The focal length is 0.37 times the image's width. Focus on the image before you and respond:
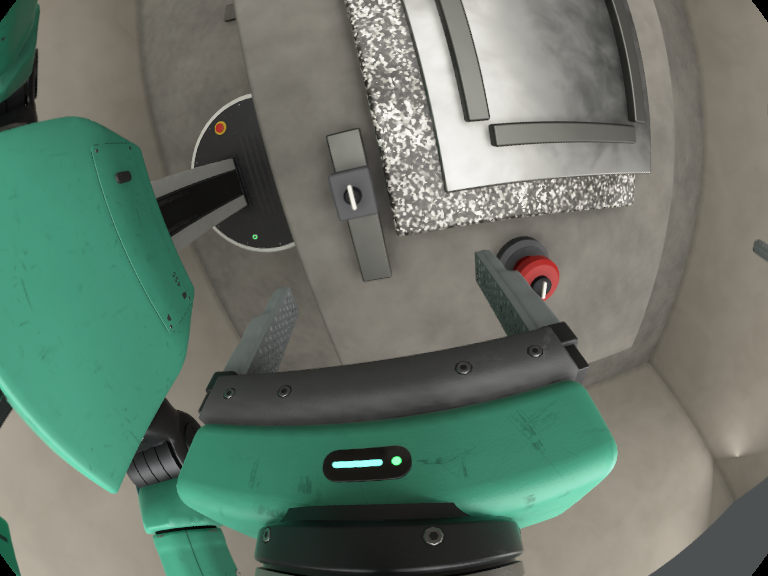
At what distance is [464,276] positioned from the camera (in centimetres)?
45.2

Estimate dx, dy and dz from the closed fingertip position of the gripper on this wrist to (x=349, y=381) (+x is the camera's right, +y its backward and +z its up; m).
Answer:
(-0.008, 0.091, -0.028)

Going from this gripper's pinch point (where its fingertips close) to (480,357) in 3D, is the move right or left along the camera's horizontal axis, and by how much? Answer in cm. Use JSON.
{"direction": "right", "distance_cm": 2.7}

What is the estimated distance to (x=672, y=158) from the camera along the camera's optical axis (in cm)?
31.2

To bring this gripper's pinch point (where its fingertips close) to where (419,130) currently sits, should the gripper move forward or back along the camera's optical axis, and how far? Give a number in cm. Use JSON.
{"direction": "forward", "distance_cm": 14.8}

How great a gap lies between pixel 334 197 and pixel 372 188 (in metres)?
0.047

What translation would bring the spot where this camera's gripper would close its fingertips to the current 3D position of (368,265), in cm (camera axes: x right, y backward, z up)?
(-2.2, -24.6, 3.0)

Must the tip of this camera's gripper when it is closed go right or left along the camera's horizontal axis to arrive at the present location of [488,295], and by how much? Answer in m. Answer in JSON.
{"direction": "right", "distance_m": 0.055}

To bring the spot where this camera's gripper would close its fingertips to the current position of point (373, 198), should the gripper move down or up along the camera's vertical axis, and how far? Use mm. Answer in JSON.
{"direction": "up", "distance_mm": 103}

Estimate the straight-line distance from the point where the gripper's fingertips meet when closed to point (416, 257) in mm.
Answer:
278

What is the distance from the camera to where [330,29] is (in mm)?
258

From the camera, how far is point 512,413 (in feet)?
0.175

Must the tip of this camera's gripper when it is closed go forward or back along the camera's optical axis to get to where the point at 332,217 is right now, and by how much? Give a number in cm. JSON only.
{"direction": "forward", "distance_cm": 23.5}

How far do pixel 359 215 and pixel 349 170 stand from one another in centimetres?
5.6

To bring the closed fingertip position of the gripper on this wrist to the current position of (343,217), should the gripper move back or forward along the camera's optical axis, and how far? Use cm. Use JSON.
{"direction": "forward", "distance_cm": 16.9}

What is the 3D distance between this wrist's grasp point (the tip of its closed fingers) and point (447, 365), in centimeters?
9.8

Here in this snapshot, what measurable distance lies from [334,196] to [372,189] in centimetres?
4.6

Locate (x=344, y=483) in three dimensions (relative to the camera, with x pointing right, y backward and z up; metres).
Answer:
(-0.008, -0.047, -0.040)

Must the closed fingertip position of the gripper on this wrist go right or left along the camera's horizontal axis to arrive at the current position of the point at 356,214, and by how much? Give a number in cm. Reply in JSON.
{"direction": "left", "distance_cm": 3.2}

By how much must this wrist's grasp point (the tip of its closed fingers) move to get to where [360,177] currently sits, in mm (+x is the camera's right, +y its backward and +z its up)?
(-26, -144, 125)
